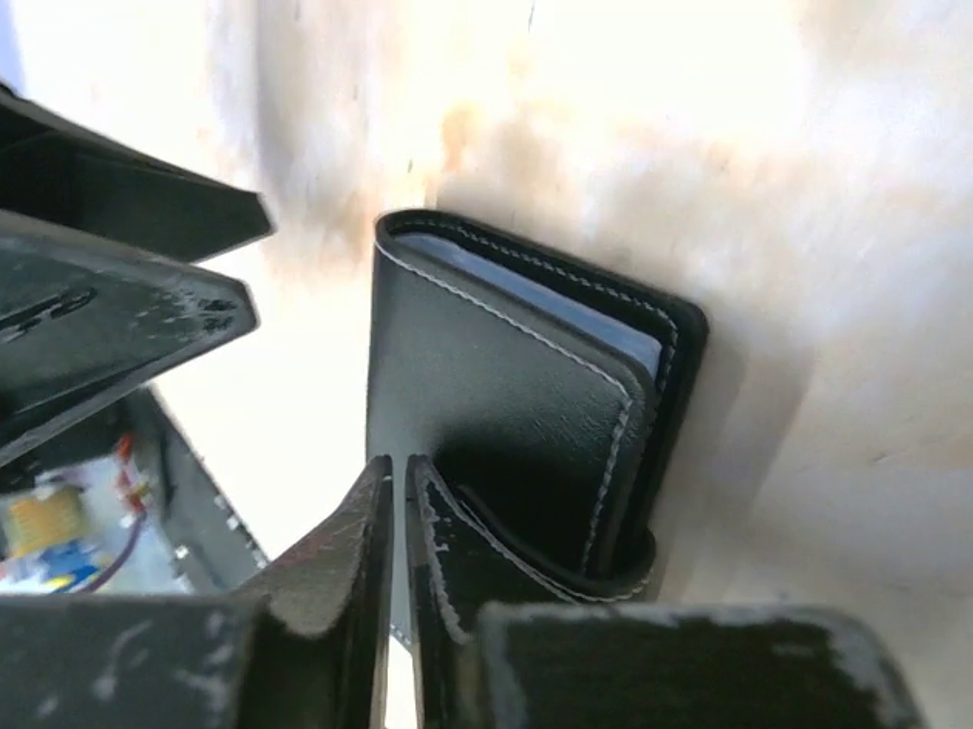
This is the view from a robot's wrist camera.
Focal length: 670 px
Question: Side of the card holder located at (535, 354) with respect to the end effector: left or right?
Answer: right

